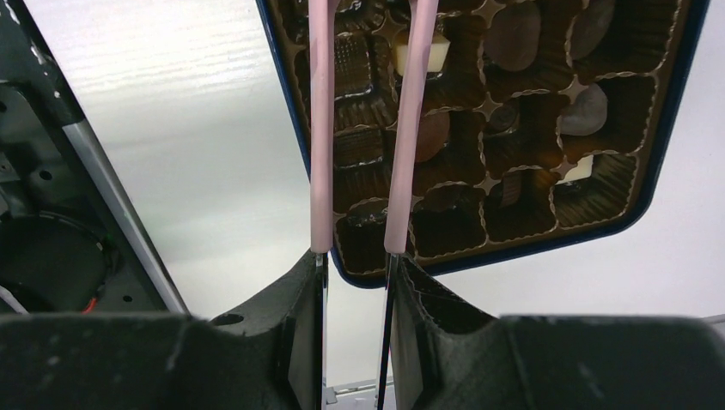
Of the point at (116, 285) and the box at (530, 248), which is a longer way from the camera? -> The point at (116, 285).
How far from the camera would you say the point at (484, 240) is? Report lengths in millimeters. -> 220 millimeters.
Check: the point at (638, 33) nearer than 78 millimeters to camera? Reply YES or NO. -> NO.
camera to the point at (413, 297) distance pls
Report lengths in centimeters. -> 9 centimeters.
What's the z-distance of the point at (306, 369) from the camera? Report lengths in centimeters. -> 8 centimeters.
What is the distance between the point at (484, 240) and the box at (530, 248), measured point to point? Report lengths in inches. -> 1 inch.
